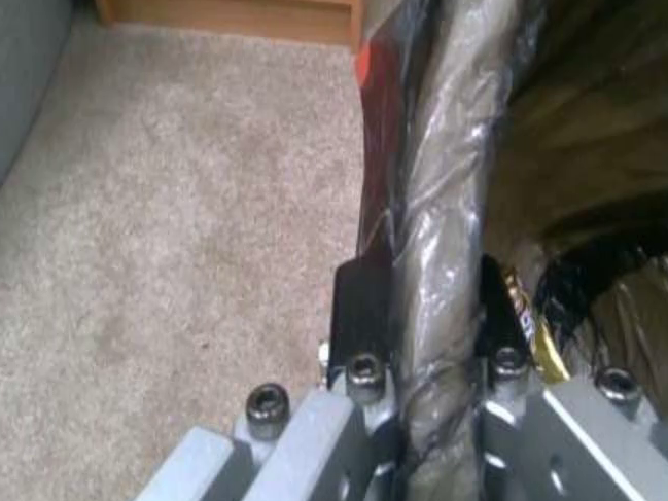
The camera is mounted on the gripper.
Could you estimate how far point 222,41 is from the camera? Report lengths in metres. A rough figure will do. ~0.74 metres
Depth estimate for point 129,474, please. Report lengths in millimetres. ~415 millimetres
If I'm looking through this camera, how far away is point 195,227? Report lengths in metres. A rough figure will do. ~0.55 metres
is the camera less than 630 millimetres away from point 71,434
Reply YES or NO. YES
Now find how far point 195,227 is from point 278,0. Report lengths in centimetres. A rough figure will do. ~32 centimetres
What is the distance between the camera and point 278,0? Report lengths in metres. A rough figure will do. ~0.73 metres
